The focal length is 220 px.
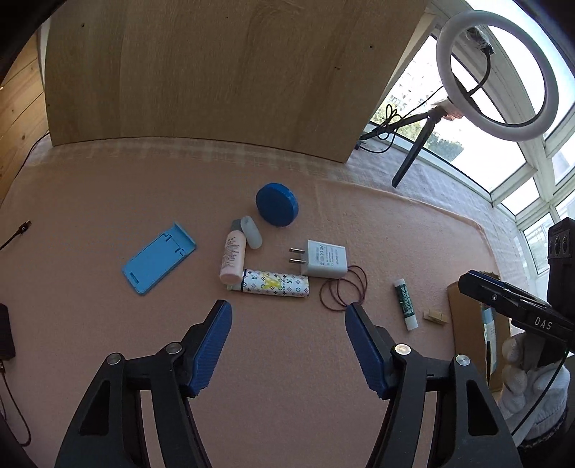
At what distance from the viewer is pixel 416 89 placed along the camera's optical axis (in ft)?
1.085

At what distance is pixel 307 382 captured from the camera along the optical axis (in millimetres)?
187

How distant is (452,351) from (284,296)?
0.303 meters

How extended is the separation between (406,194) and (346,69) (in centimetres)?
27.2

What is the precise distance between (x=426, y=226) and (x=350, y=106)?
0.853 ft

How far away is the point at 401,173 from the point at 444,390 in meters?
0.409

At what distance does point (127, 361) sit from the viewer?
2.37 inches

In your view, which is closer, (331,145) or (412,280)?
(412,280)

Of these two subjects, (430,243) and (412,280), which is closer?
(412,280)

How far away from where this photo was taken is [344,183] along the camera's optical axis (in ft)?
1.073

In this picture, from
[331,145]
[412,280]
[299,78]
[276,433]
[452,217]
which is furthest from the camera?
[452,217]

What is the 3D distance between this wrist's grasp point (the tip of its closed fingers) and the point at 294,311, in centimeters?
9.3

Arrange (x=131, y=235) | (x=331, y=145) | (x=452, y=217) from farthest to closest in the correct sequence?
(x=452, y=217) → (x=331, y=145) → (x=131, y=235)

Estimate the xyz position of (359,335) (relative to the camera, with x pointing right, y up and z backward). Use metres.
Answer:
(0.031, -0.039, -0.088)

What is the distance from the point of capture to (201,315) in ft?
0.612

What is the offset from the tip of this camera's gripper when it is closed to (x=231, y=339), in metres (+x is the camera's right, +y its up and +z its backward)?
(-0.052, -0.052, -0.055)

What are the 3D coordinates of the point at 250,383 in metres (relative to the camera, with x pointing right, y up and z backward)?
(-0.035, -0.126, -0.172)

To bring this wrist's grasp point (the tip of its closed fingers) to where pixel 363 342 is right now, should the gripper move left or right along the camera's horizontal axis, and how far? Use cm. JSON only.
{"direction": "right", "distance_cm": 3.1}

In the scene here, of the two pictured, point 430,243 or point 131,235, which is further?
point 430,243

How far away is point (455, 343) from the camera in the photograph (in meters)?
0.263

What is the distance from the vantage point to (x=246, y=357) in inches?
7.18

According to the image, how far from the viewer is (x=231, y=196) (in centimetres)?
25.6

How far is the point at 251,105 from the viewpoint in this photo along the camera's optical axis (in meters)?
0.257

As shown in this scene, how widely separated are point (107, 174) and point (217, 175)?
16.1 centimetres

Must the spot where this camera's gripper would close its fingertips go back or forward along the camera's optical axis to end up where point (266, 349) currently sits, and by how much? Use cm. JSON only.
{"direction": "forward", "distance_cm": 6.1}

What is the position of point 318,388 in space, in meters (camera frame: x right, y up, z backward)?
(0.030, -0.143, -0.187)

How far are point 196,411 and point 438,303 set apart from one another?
0.362 meters
